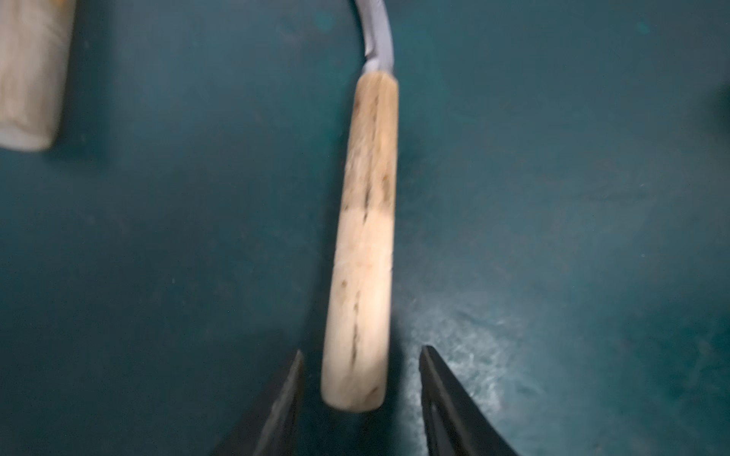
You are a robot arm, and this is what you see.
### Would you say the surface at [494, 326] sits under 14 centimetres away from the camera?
yes

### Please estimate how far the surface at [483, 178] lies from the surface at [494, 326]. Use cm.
6.6 centimetres

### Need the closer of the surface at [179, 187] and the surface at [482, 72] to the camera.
the surface at [179, 187]

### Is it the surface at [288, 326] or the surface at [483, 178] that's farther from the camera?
the surface at [483, 178]

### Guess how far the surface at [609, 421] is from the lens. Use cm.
10.7 centimetres

